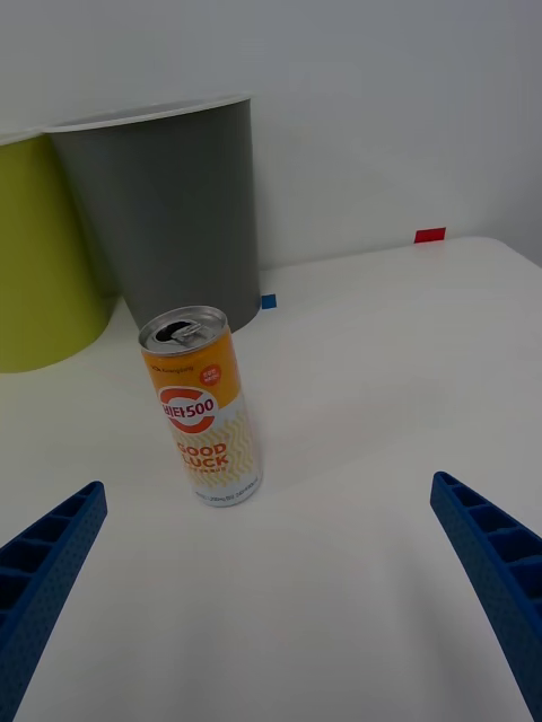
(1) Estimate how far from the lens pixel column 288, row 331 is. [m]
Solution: It's about 0.495 m away.
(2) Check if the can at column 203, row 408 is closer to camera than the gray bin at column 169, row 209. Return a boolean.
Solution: True
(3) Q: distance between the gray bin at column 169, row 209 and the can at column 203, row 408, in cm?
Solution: My estimate is 23.2 cm.
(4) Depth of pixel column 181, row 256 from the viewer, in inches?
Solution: Approximately 17.3 in.
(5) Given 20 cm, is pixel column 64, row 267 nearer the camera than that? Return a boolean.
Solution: False
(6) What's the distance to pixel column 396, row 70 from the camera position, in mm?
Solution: 517 mm from the camera.
